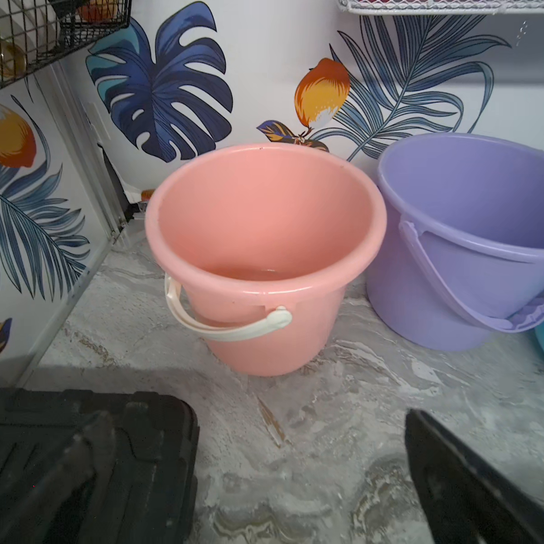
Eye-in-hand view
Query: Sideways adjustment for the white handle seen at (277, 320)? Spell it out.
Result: Right by one centimetre
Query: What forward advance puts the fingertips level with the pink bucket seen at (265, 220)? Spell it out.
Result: Twenty-nine centimetres
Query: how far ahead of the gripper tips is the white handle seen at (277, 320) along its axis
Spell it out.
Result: Ten centimetres
